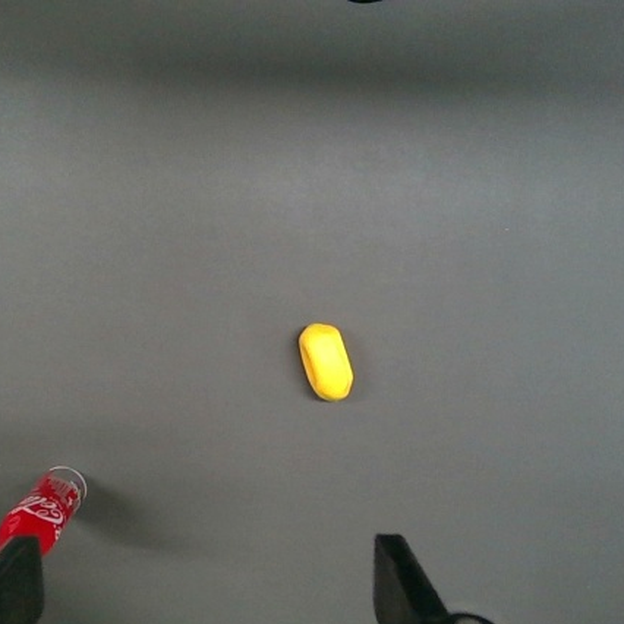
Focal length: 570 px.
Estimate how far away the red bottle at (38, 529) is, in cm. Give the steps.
Actual size ≈ 4.9 cm
Opposite edges: (12, 511), (56, 541)
Size in the image = √((56 - 12)² + (541 - 511)²) = 53 px
Depth = focal length × actual size / size in the image = 570 × 4.9 / 53 = 52.7 cm
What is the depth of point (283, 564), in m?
0.648
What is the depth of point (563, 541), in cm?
64.5
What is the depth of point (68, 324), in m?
0.602
